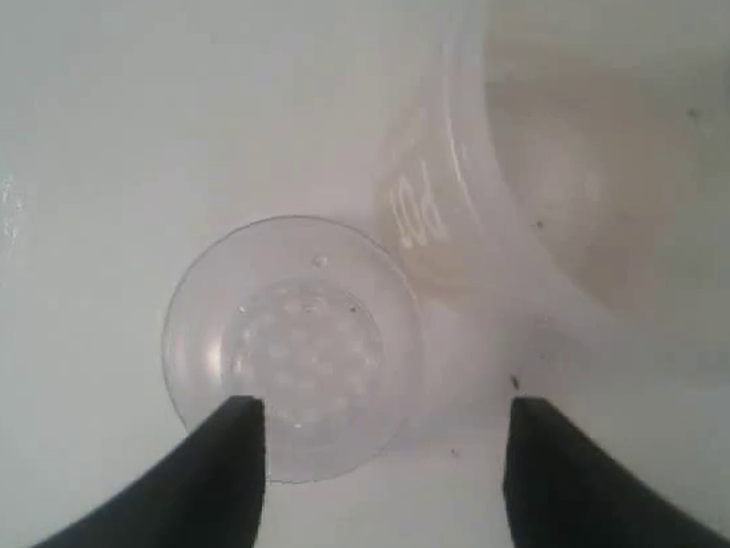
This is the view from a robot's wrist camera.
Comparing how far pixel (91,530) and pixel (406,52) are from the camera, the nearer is pixel (91,530).
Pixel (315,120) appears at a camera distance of 0.259 metres.
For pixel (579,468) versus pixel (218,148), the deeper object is pixel (218,148).
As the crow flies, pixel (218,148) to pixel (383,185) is 0.065 metres.
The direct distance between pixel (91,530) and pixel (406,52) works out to 0.229 metres.
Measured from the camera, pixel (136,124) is 0.246 metres away.
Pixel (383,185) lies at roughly 0.256 metres from the camera.
